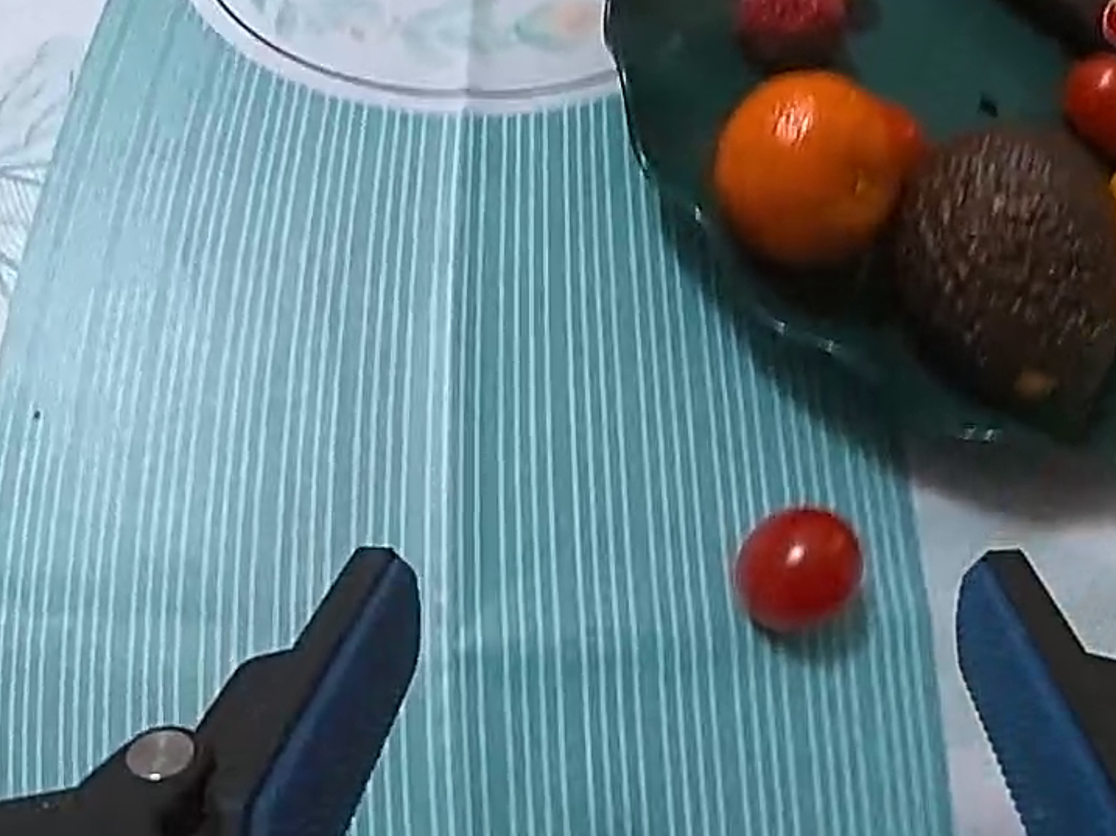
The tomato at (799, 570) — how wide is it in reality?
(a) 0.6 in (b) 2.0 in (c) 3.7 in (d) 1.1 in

(d)

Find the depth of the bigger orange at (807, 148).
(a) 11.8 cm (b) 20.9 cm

(b)

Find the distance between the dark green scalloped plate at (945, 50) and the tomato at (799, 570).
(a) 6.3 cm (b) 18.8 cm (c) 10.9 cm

(b)

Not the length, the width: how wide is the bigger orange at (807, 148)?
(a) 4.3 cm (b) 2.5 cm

(a)

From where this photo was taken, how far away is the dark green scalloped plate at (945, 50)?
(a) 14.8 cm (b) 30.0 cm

(b)

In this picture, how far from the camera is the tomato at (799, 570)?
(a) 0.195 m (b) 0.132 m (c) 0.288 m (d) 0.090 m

(a)

